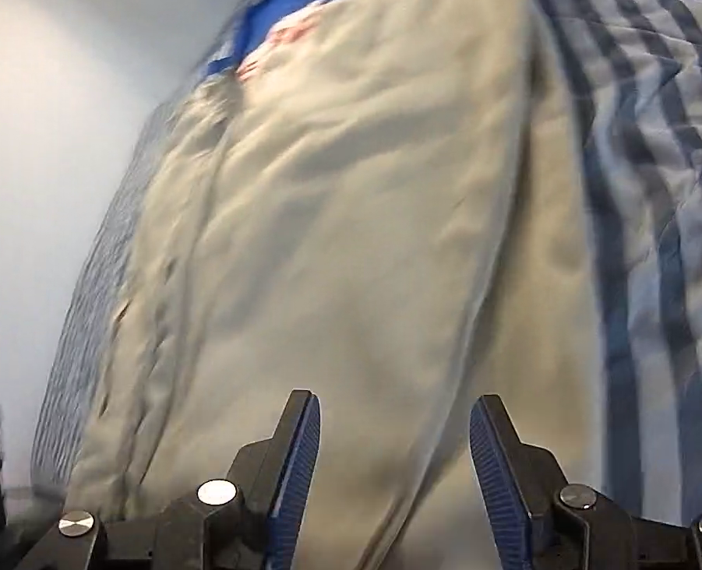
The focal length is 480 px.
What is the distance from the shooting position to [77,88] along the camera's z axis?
2.467 feet

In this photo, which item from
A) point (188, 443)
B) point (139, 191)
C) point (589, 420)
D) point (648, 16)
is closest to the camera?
point (589, 420)

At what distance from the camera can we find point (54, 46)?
0.714 metres

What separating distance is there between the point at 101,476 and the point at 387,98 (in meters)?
0.338

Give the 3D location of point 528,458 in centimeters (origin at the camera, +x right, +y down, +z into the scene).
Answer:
(3.4, 3.4, 8.5)

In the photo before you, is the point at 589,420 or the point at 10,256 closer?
the point at 589,420

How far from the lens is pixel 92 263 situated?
2.212 ft

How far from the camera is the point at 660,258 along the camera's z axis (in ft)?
0.495

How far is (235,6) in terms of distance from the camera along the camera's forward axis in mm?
1103

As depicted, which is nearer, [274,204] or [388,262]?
[388,262]

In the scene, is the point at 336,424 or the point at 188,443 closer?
the point at 336,424

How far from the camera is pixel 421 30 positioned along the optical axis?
0.282 meters

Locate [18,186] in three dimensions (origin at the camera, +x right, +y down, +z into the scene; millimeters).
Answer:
(-561, -158, 651)

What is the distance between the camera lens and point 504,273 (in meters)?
0.175

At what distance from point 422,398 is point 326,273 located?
3.67 inches

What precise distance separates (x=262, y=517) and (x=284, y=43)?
1.673ft

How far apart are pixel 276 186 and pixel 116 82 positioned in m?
0.735

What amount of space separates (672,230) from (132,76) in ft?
3.254

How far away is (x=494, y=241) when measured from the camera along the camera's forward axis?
0.179 metres

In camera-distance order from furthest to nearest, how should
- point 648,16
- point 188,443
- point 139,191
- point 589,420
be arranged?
point 139,191, point 188,443, point 648,16, point 589,420

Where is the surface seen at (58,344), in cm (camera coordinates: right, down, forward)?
(-47.3, 9.8, 66.8)

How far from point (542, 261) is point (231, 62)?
1.826ft

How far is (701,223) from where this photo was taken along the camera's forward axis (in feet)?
0.475
